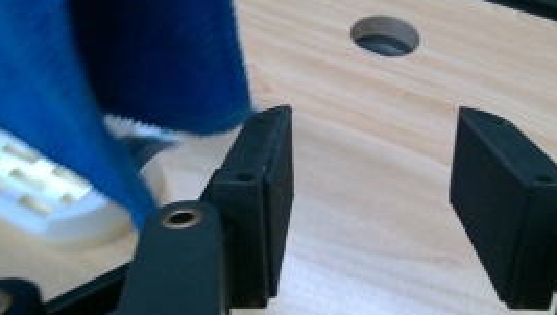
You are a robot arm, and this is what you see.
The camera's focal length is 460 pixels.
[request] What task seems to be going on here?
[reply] The robot seems to be handling a blue cloth, though its gripper is open and it isn't clear what will be done with the cloth.
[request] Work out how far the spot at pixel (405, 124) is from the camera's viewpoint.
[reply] 25.7 centimeters.
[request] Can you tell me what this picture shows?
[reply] A black two-fingered gripper is open above a light wood-grain surface with a round hole in it, with a blue cloth and a pale slotted object on the left.
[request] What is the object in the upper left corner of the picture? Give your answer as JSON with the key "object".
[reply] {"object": "blue cloth"}
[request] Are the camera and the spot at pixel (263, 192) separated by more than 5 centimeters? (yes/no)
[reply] Yes.
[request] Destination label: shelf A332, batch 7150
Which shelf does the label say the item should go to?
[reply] The label says it should go to shelf A332.
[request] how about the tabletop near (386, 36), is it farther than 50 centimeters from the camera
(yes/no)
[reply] No.
